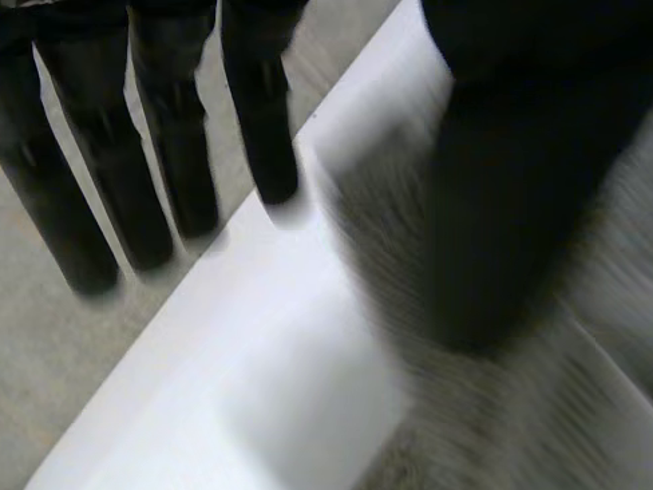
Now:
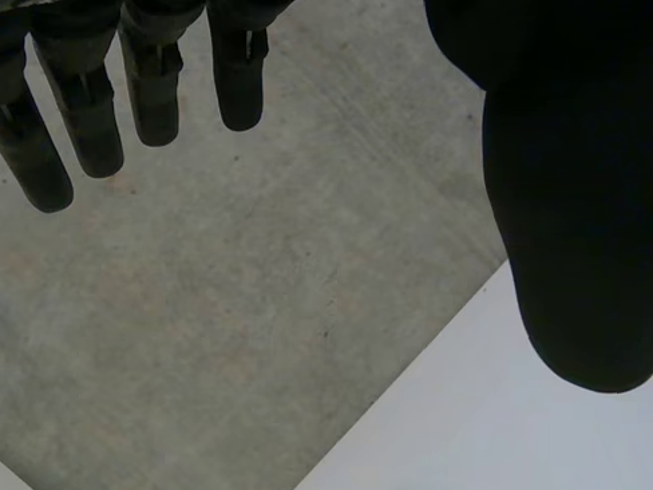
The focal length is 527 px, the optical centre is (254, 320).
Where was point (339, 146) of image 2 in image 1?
out of view
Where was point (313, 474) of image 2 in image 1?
[139, 340]
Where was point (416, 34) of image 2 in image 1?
out of view
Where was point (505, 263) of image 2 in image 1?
[334, 86]
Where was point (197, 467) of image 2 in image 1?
out of view
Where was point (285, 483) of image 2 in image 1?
[109, 356]
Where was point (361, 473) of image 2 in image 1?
[182, 324]
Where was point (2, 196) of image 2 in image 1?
out of view
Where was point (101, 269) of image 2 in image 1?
out of view
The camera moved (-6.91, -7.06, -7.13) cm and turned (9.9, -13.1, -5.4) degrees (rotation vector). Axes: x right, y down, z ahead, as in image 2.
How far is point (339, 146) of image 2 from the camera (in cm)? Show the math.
Match in image 1: out of view, so can't triangulate
Depth by eye ≈ 61.3 cm
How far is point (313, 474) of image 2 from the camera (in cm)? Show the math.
Match in image 1: (139, 340)
Lens distortion: small
Corrected for the turn = (139, 340) rotated by (-9.9, 13.1, 5.4) degrees = (255, 426)
Disparity in x = 255 - 313 = -58 px
Pixels from centre = 255 - 254 = 1 px
Depth = (focal length × move right - pixels from centre × move ahead) / disparity = (527 × (-6.91) - 1 × (-7.13)) / (-58) = (-3641.57 - (-7.13)) / (-58) = -3634.44 / (-58) = 62.7 cm
